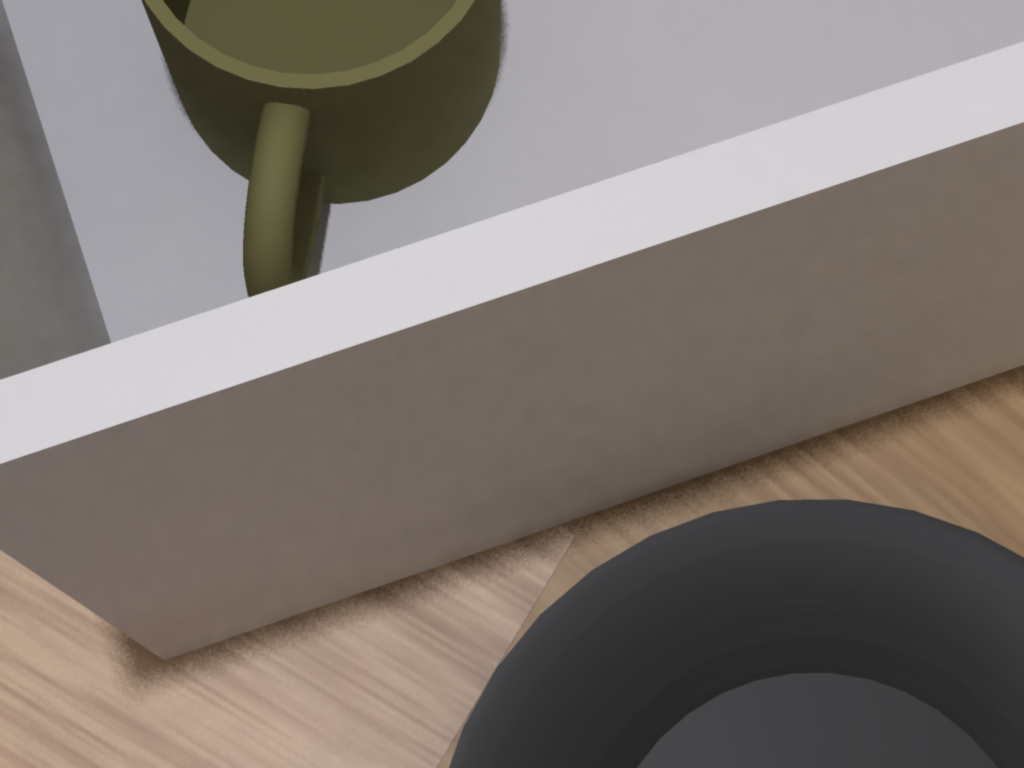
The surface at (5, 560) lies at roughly 496 mm from the camera.
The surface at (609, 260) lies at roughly 284 mm from the camera.
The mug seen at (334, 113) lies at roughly 452 mm from the camera.
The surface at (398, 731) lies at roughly 489 mm from the camera.
